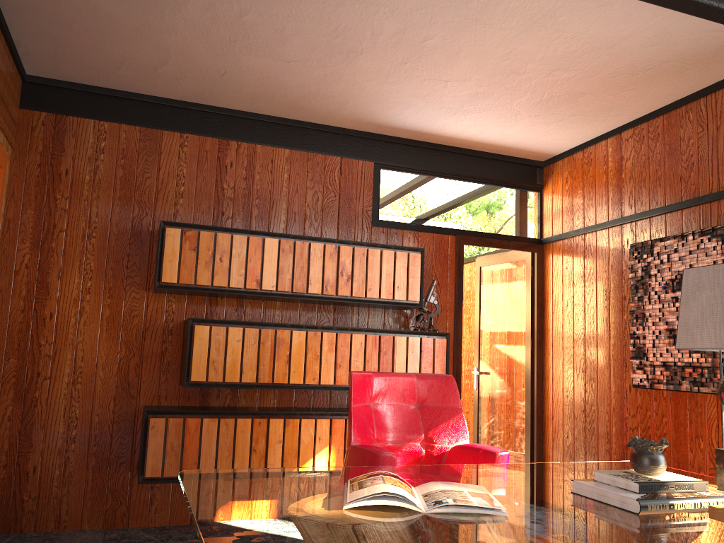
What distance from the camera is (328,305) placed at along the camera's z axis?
4148 mm

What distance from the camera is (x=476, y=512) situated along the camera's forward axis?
160cm

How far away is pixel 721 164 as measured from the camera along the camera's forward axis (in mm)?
3348

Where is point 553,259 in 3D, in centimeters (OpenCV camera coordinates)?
(142, -9, 464)

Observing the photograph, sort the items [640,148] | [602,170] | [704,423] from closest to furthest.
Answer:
[704,423] < [640,148] < [602,170]

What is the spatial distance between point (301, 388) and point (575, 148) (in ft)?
8.44

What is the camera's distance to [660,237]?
371cm

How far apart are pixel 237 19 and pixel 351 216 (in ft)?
5.35

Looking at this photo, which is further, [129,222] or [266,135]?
[266,135]

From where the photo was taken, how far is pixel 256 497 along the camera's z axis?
170cm

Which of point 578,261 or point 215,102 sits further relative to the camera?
point 578,261

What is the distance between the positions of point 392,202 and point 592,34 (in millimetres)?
1811

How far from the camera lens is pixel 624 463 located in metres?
2.57

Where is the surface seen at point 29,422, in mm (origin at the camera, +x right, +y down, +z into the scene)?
(-1848, 839, 3483)

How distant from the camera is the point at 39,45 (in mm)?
3300

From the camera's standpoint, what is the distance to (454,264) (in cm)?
451

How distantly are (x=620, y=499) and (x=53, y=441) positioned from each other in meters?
3.03

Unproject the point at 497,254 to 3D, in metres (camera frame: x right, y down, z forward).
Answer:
(1.11, -0.14, 5.15)

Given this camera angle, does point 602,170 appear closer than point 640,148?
No

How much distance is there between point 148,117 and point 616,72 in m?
2.73

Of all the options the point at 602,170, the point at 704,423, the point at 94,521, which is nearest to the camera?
the point at 704,423

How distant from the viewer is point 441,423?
9.94ft

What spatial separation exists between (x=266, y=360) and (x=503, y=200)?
2.22 meters
